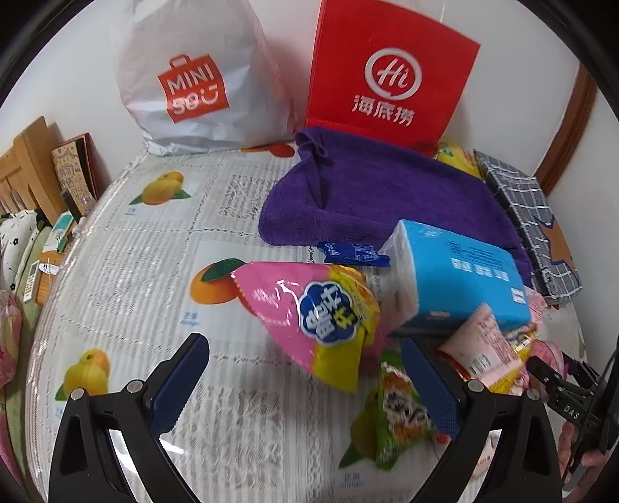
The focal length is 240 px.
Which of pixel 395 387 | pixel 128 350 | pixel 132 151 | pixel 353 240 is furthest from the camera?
pixel 132 151

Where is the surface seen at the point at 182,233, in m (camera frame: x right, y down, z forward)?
(-0.125, -0.035, 0.216)

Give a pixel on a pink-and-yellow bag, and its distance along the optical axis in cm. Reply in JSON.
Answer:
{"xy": [321, 310], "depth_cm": 13.1}

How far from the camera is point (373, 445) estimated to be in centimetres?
13.0

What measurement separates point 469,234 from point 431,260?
188mm

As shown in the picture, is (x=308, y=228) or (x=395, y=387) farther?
(x=308, y=228)

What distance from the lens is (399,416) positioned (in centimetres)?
11.5

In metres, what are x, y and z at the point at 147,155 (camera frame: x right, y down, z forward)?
(-0.259, -0.186, 0.294)

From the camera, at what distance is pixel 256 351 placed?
0.542 ft

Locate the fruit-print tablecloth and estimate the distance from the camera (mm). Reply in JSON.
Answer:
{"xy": [135, 279], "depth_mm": 181}

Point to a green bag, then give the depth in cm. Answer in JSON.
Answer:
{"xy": [399, 402], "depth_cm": 11.8}

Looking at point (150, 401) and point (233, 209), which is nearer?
point (150, 401)

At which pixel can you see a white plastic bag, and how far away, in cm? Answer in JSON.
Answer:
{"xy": [201, 77], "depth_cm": 20.5}

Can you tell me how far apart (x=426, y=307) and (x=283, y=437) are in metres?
0.130

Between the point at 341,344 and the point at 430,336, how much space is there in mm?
105

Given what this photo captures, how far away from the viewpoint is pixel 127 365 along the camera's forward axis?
13.8cm

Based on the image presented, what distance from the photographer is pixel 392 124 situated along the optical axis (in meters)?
0.300

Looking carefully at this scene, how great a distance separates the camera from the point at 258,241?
0.223 m

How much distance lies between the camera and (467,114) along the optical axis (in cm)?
34.5

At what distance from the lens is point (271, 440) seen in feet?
0.421

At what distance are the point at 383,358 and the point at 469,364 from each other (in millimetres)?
89
